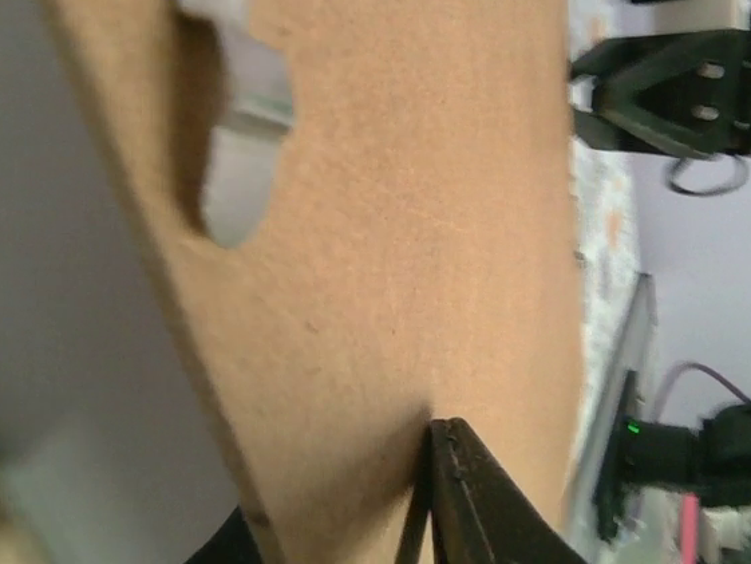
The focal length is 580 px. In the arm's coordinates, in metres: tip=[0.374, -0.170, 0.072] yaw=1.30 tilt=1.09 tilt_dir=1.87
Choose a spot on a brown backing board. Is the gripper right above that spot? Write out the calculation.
Brown backing board: at (384, 316)
Where the gripper would land: (380, 450)
Error right in the picture ≈ 0.002 m
Error up in the picture ≈ 0.021 m
Picture right, in the arm's axes = (cos(yaw), sin(yaw)) = (cos(1.30), sin(1.30)) = (0.267, 0.964)
Picture up, in the arm's axes = (-sin(yaw), cos(yaw)) = (-0.964, 0.267)
Move = error right × picture right + error up × picture up = 0.002 × (0.267, 0.964) + 0.021 × (-0.964, 0.267) = (-0.020, 0.008) m
Goal = tip + move = (0.374, -0.170) + (-0.020, 0.008) = (0.354, -0.162) m
Distance to move = √((-0.020)² + 0.008²) = 0.022 m
Lined up (within 0.02 m)? 0.022 ≥ 0.02, so no
